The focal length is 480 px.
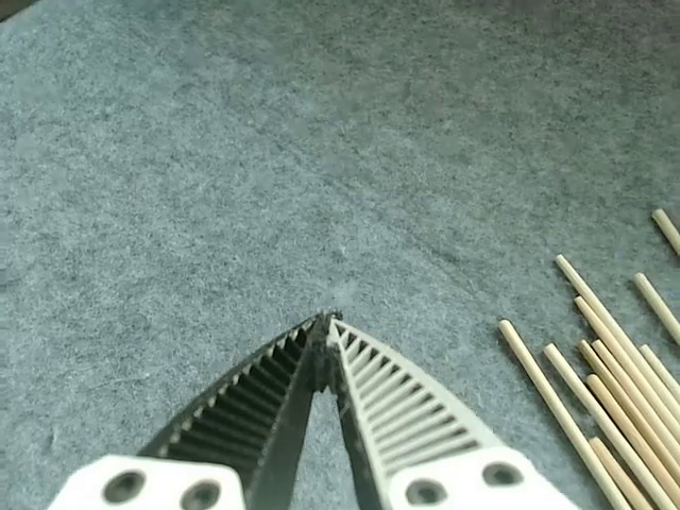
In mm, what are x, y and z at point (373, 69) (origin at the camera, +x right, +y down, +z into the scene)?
(22, -123, 317)

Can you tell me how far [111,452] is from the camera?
20.3 centimetres

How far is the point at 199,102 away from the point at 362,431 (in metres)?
0.262

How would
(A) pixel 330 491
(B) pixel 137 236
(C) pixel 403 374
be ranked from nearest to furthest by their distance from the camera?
(C) pixel 403 374 < (A) pixel 330 491 < (B) pixel 137 236

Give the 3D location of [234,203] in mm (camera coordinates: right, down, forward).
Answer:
(-58, -29, 265)

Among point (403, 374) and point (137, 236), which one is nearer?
point (403, 374)

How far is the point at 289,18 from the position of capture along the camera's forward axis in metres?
0.340

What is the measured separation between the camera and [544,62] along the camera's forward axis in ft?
1.059

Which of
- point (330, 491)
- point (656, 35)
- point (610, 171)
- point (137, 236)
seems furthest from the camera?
point (656, 35)

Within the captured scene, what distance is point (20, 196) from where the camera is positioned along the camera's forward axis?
0.868 feet

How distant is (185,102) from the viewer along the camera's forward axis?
300mm

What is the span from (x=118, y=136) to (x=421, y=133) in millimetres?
181

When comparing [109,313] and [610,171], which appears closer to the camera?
[109,313]

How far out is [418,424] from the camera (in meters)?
0.093

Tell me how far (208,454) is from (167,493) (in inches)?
0.50

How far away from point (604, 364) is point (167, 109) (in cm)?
27.7

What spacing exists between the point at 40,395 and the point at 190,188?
0.124 m

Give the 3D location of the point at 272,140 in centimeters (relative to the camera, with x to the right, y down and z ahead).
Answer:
(-4.0, -6.9, 28.6)

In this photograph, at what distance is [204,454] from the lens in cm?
8.4

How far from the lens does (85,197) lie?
265 mm

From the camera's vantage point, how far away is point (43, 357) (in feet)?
0.729

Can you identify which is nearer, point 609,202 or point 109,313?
point 109,313

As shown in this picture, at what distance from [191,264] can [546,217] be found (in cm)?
19.1
